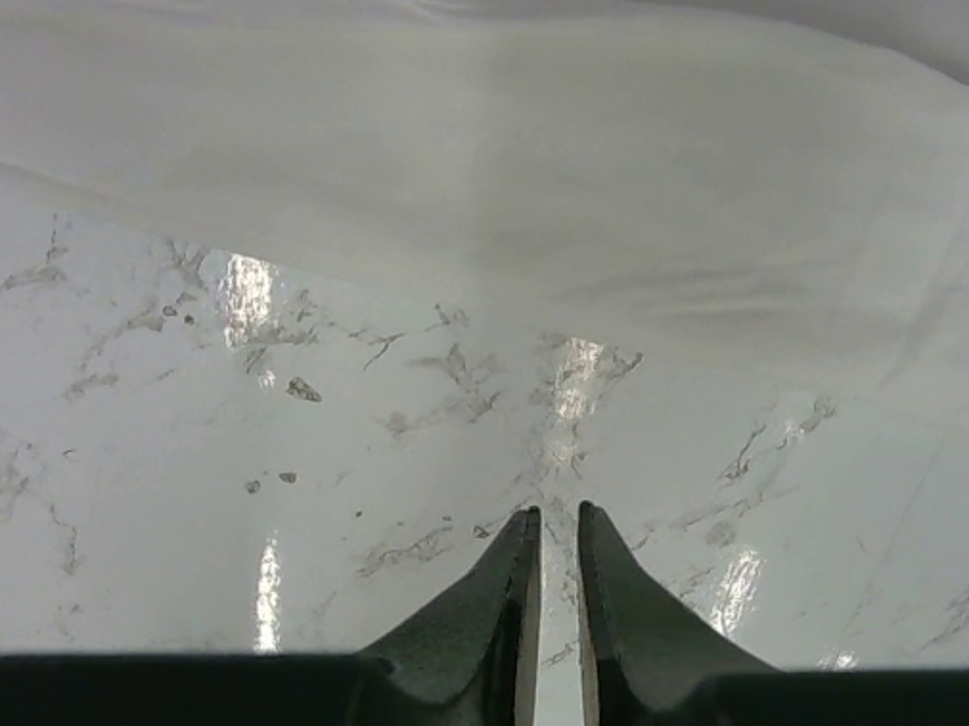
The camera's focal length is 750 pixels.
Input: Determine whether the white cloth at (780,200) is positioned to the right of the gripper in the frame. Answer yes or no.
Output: yes
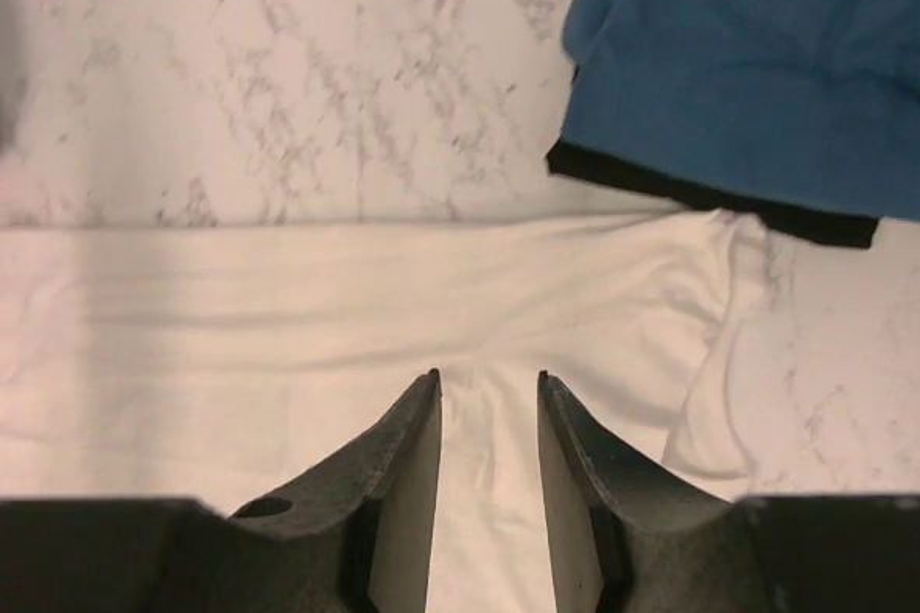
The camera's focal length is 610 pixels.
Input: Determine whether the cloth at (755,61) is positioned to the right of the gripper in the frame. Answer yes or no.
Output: yes
